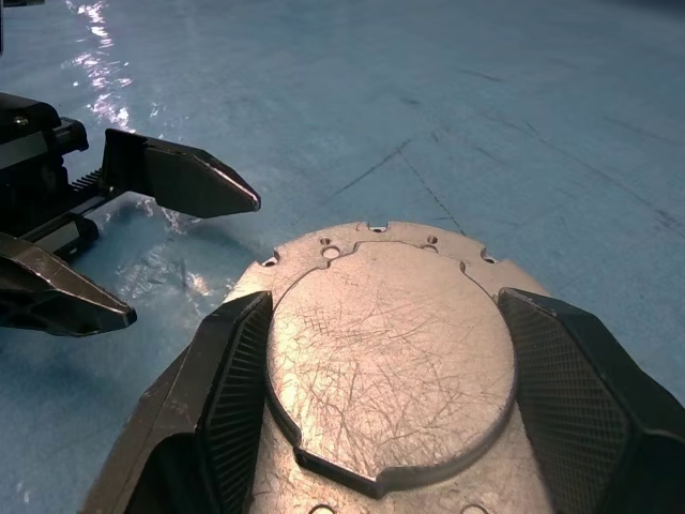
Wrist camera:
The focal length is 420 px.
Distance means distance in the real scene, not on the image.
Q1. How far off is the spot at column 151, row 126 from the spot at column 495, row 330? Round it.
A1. roughly 10 inches

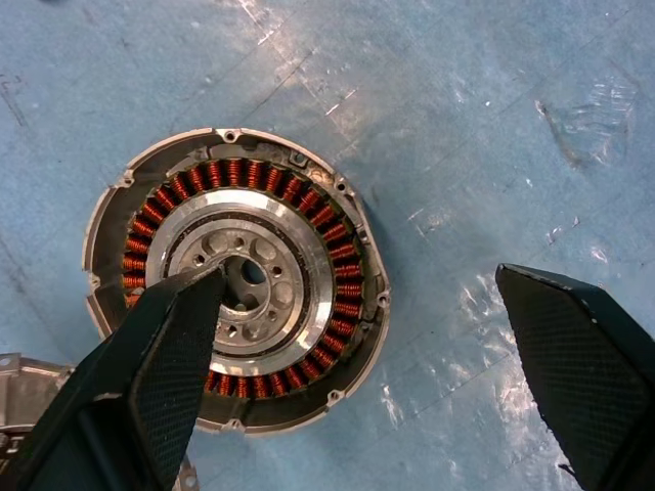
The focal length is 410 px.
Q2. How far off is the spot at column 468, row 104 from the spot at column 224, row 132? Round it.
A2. roughly 3 inches

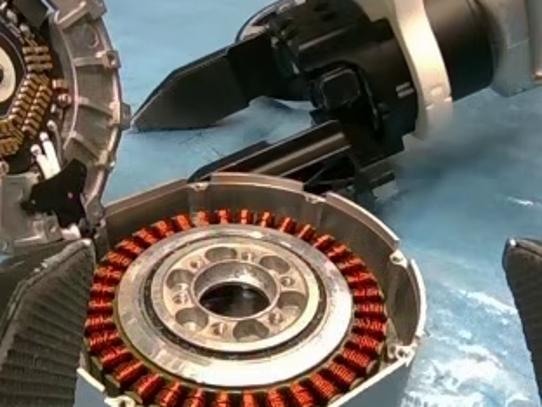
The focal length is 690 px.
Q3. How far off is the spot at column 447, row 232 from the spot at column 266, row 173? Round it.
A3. roughly 3 inches

